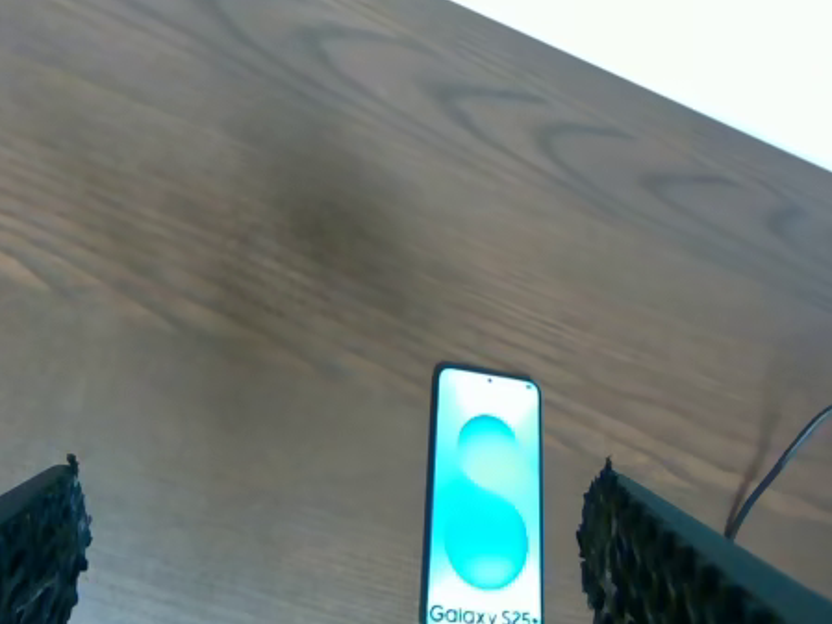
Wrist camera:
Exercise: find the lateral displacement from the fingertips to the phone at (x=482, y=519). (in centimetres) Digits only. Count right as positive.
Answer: 8.5
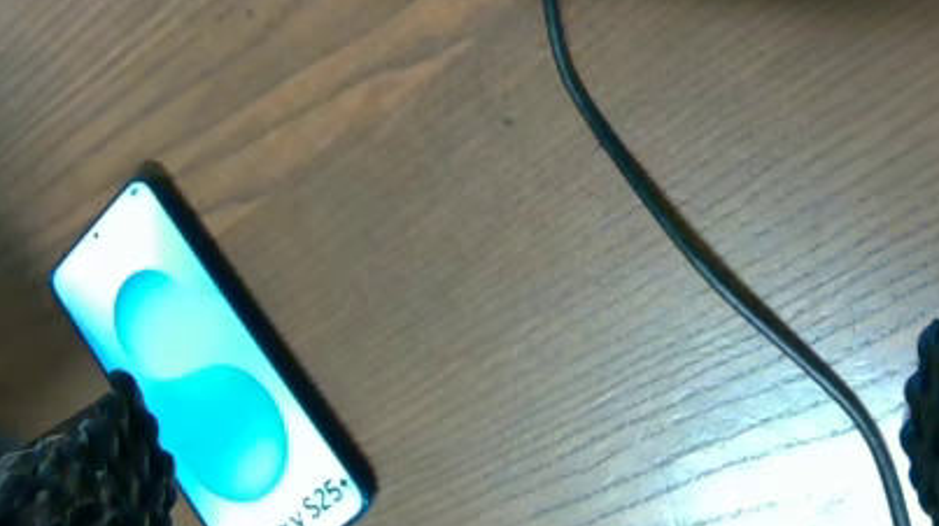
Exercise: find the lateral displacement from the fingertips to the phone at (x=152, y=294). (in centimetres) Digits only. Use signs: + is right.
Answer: -14.3
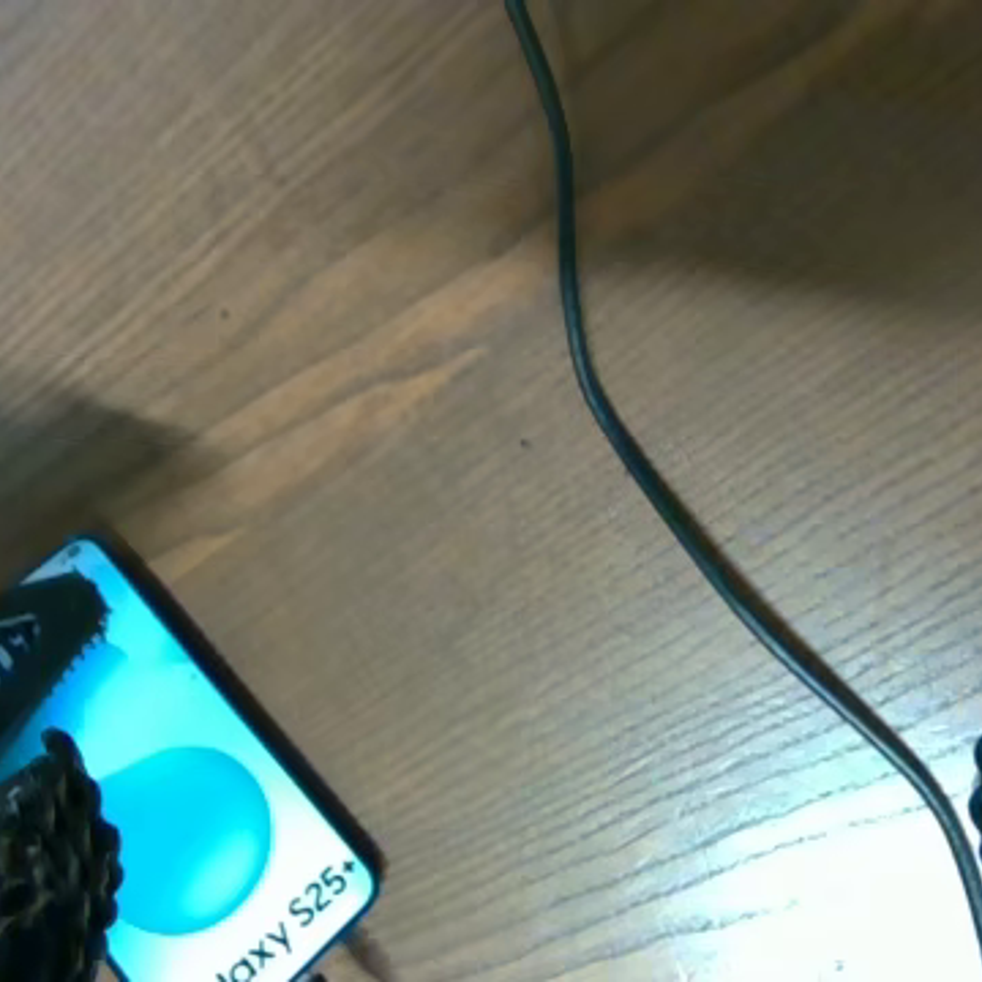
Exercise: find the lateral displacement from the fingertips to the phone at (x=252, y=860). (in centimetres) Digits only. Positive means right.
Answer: -8.4
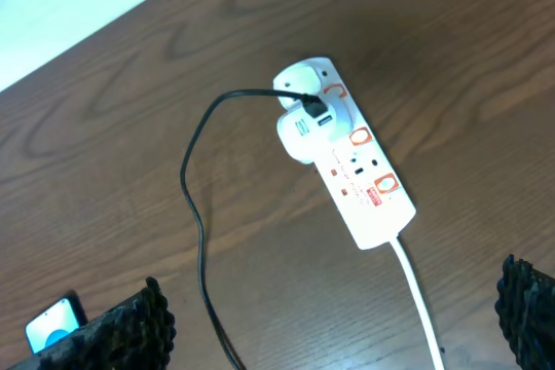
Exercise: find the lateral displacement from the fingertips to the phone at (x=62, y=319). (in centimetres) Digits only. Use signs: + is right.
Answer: -30.9
